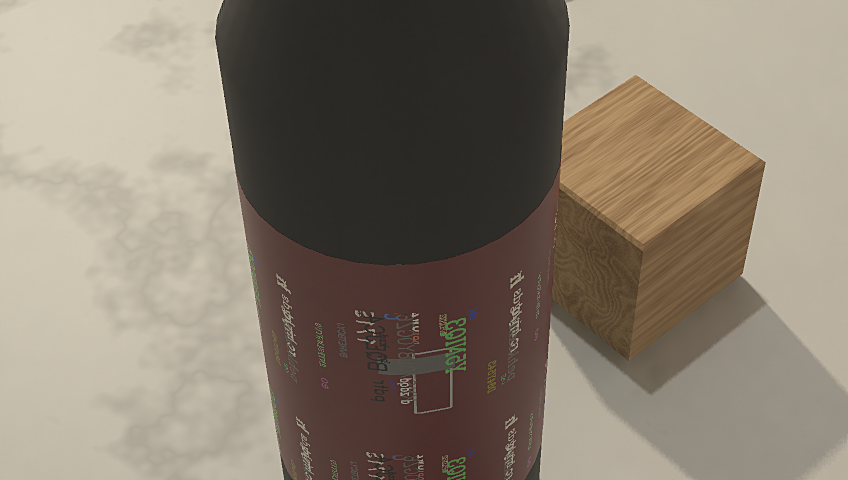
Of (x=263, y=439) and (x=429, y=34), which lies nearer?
(x=429, y=34)

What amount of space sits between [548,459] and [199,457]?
0.357ft

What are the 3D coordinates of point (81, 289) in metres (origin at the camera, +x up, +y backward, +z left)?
(-0.017, -0.523, 0.118)

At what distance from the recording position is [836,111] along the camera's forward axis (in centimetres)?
57.6

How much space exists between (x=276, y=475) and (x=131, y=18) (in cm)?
23.3

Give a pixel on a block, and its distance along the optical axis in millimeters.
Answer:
(648, 215), 465 millimeters

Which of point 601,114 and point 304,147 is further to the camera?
point 601,114

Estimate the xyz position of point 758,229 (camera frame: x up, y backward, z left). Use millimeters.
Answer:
(4, -536, -118)

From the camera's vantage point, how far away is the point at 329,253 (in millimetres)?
330

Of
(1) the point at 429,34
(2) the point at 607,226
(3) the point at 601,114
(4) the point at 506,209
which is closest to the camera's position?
(1) the point at 429,34

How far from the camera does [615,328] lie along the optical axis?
492mm

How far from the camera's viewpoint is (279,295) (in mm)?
355

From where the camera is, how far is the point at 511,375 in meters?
0.375

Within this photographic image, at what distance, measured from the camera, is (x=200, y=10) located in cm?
62.3

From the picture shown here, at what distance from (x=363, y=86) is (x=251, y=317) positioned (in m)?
0.228

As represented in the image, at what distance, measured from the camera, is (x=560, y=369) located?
49.6cm

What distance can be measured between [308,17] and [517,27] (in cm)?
4.2

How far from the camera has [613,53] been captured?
60.0cm
